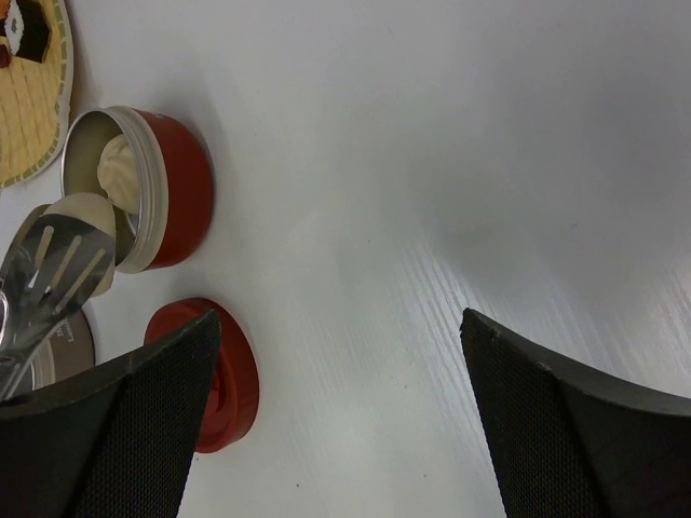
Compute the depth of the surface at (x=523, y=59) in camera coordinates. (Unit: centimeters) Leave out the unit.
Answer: 17.8
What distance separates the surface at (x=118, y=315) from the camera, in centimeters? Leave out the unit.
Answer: 40.1
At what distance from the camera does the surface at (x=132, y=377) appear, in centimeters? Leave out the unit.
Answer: 8.8
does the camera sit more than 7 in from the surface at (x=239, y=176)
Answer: Yes
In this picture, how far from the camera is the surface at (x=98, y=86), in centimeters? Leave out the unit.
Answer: 37.2
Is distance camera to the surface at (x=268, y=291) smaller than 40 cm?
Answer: Yes
